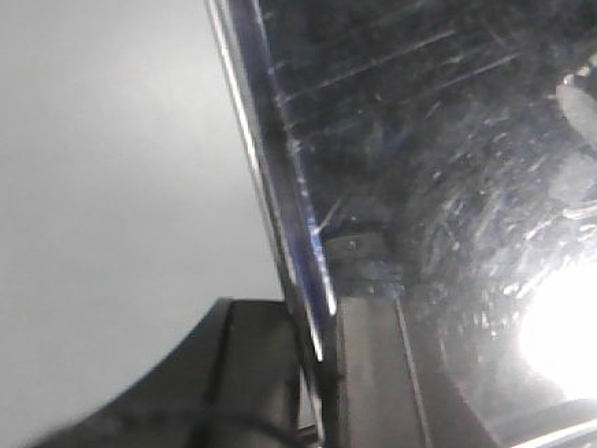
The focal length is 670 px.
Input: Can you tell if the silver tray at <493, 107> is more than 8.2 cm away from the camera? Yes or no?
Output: yes
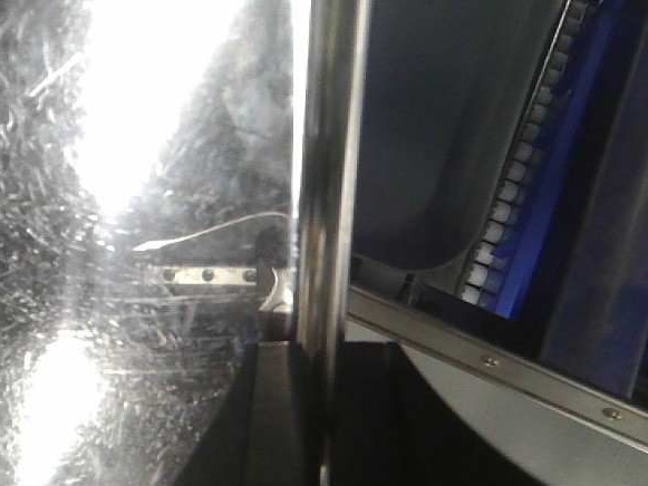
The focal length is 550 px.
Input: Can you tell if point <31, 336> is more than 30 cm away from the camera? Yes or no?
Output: no
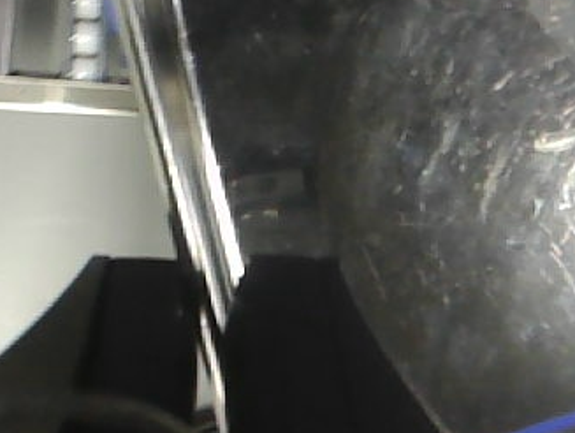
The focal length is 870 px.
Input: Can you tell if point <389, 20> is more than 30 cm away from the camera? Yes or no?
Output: no
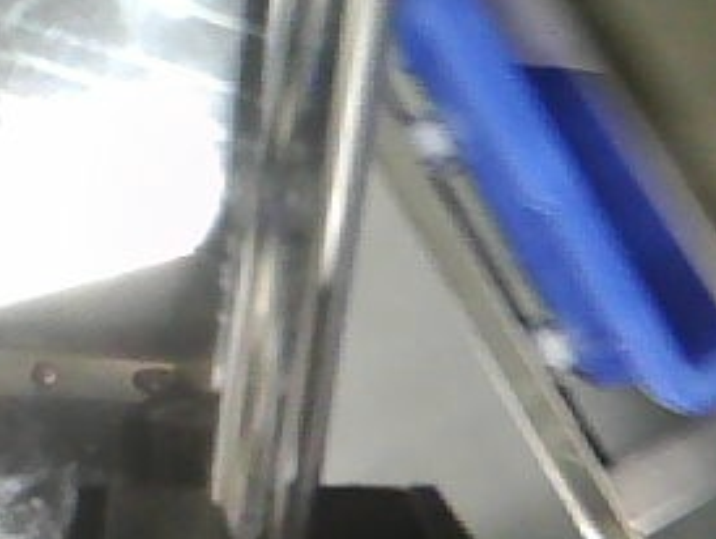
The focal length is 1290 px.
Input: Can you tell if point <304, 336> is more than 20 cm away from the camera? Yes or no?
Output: no
